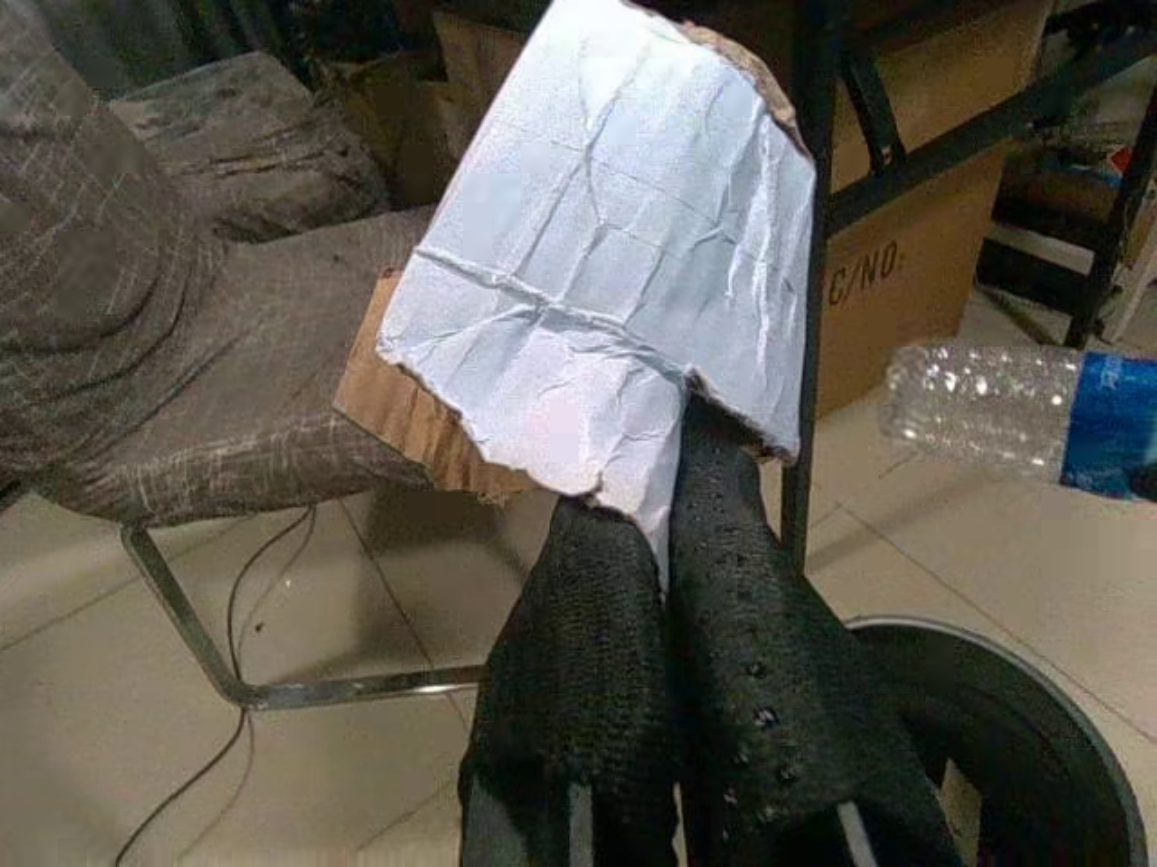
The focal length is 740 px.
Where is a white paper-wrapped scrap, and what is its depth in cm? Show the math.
Pixel: (608, 261)
Edge pixels: (461, 164), (798, 382)
Size in pixels = sqrt((798 - 461)**2 + (382 - 164)**2) = 401 px
Real size ~ 5.3 cm
Distance = focal length * real size / size in pixels = 740 * 5.3 / 401 = 9.8 cm
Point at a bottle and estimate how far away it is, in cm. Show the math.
Pixel: (1045, 414)
Edge pixels: (1016, 473), (1033, 348)
Size in pixels = sqrt((1033 - 1016)**2 + (473 - 348)**2) = 126 px
Real size ~ 4.6 cm
Distance = focal length * real size / size in pixels = 740 * 4.6 / 126 = 27.0 cm
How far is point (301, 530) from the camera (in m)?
1.022
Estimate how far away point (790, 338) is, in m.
0.101
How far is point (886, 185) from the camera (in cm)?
59.0
